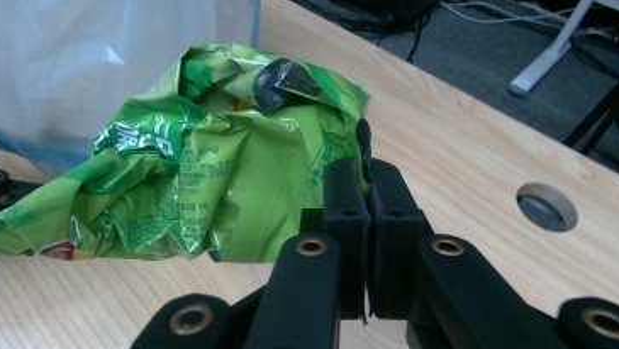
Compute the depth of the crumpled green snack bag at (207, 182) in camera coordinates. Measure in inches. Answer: 4.1 inches.
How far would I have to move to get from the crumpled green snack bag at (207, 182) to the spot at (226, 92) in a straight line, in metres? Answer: 0.037 metres.
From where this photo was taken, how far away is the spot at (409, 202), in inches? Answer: 3.3 inches.
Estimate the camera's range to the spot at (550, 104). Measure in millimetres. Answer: 1311 millimetres.
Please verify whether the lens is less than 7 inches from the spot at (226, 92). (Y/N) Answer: Y.
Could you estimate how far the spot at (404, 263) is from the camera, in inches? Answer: 3.1 inches.
